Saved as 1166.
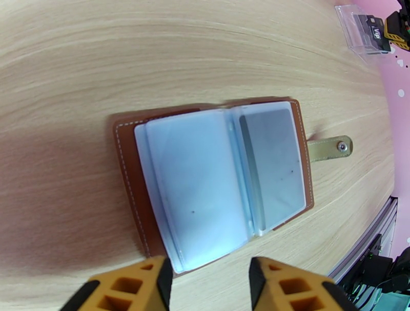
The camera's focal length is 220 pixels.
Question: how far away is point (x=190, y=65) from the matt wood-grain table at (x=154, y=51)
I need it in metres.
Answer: That's roughly 0.028 m.

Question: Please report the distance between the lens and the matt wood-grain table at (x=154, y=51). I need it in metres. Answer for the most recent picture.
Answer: It's roughly 0.129 m from the lens.

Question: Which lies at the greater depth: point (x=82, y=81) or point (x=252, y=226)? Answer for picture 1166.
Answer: Point (x=252, y=226), by depth.

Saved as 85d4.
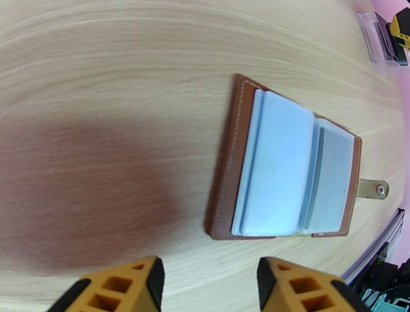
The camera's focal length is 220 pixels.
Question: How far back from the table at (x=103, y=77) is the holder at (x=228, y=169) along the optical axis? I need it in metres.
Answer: 0.028 m.

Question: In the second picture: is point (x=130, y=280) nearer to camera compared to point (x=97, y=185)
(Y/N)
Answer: Y

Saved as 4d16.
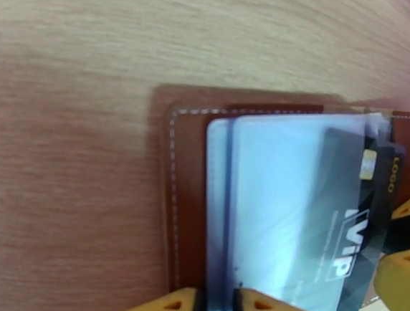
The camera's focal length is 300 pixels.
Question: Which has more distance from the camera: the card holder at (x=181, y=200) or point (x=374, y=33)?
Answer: Point (x=374, y=33) is more distant.

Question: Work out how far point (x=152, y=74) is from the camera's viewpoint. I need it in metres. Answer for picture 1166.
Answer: Around 0.129 m.

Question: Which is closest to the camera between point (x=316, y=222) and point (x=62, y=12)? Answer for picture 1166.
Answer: Point (x=62, y=12), by the look of it.

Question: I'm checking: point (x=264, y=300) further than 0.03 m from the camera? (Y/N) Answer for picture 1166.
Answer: Y

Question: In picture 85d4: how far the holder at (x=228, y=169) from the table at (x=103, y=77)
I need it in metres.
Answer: Roughly 0.090 m.

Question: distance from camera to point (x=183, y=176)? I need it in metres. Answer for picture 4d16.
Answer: That's 0.085 m.

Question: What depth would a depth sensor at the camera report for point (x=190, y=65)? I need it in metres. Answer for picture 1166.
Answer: Roughly 0.141 m from the viewpoint.

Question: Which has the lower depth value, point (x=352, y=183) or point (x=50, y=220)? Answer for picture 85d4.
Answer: Point (x=50, y=220) sits closer.

